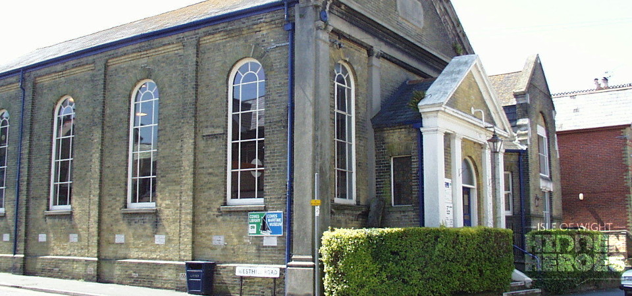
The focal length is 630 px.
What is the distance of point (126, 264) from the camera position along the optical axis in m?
17.3

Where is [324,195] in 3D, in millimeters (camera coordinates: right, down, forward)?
(203, 1089, 14359)

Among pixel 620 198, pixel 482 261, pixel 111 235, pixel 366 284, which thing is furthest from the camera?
pixel 620 198

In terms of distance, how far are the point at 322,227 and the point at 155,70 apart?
691 centimetres

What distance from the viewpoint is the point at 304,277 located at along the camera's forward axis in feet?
45.1

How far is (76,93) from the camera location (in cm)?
1952

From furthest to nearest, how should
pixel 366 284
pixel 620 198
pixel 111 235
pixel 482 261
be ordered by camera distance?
1. pixel 620 198
2. pixel 111 235
3. pixel 482 261
4. pixel 366 284

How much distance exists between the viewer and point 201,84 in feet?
54.1

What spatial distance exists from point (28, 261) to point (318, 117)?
11527 millimetres

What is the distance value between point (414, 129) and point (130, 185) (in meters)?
8.13

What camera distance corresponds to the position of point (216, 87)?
638 inches

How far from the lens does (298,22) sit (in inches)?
581

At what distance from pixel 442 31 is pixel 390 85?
15.6ft

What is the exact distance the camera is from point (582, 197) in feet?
89.1

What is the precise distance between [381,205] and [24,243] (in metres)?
11.8

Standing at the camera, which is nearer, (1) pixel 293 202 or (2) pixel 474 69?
(1) pixel 293 202

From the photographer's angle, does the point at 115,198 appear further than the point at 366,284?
Yes

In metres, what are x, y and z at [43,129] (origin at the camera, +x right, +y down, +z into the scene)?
(-8.84, -0.59, 20.42)

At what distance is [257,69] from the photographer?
1577 cm

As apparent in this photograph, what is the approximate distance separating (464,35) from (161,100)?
1121 centimetres

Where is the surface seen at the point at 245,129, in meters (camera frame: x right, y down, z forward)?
(-1.75, -0.47, 15.70)

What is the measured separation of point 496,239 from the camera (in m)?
15.7

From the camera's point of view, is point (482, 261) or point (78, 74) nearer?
point (482, 261)
